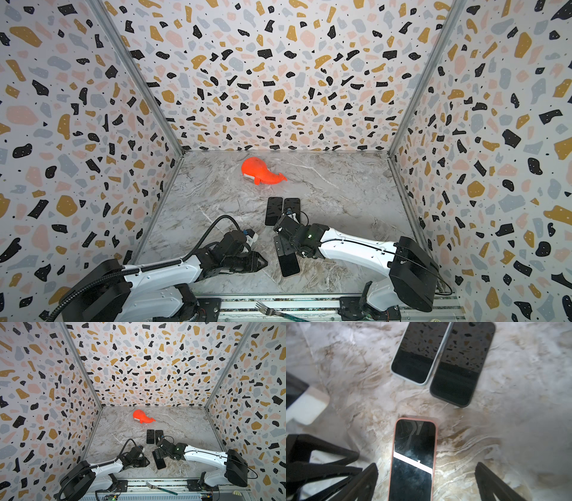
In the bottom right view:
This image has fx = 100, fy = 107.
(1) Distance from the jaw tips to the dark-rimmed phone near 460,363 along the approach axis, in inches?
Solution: 5.0 inches
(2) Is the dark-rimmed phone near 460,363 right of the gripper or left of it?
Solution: right
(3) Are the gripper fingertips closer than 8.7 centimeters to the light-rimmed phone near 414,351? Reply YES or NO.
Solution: NO
